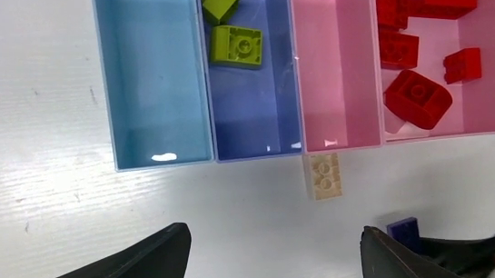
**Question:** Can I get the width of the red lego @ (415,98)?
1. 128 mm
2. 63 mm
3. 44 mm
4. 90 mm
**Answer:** 2.

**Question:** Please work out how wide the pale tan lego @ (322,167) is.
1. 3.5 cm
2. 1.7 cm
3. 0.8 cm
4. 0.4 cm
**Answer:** 1.

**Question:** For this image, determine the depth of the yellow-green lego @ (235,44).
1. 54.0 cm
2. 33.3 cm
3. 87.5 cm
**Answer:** 2.

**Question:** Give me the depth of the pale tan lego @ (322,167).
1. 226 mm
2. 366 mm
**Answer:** 2.

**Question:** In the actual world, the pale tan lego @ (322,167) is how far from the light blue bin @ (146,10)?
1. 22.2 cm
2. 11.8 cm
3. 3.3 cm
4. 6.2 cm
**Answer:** 1.

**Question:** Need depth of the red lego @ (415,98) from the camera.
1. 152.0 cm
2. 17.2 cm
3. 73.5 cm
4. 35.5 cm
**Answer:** 4.

